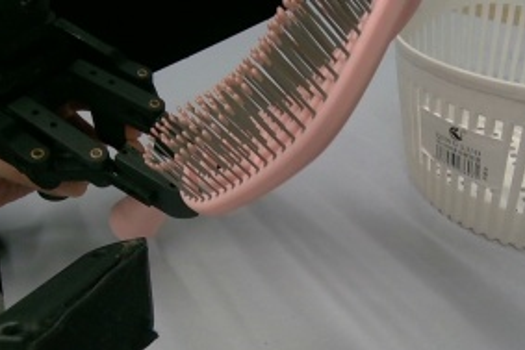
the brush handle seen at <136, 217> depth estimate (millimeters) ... 240
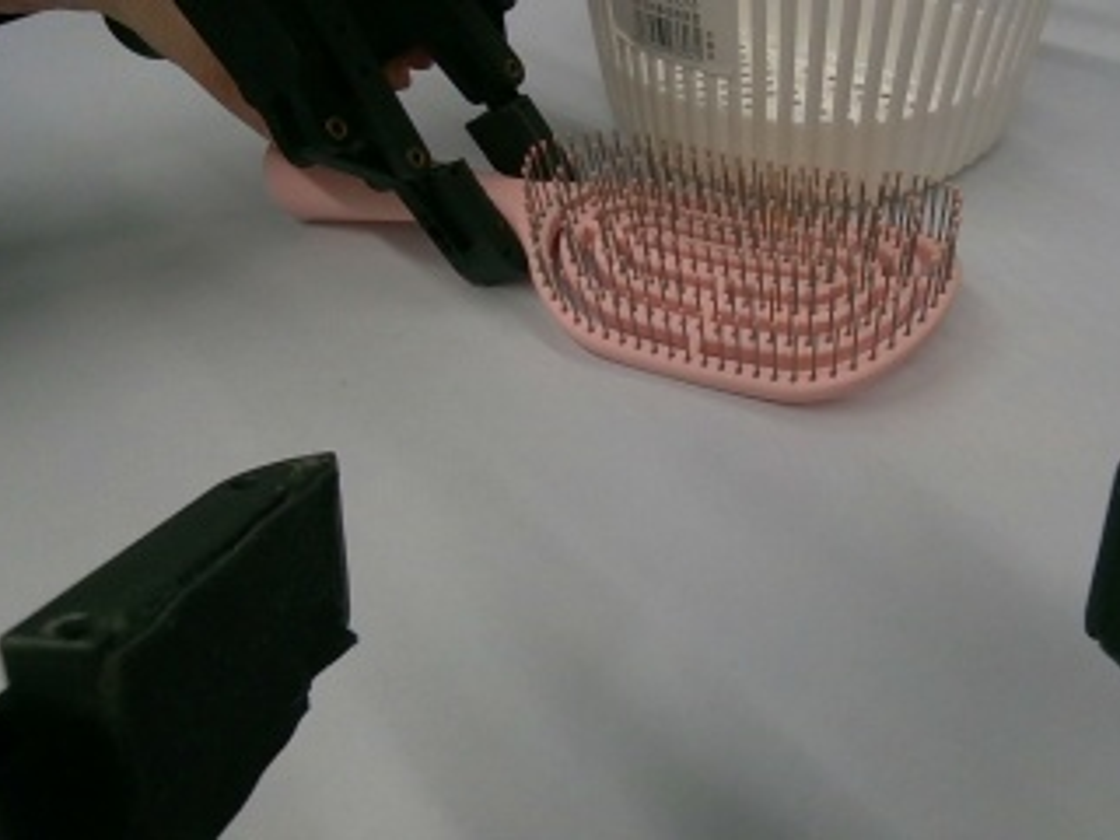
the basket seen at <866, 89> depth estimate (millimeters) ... 210
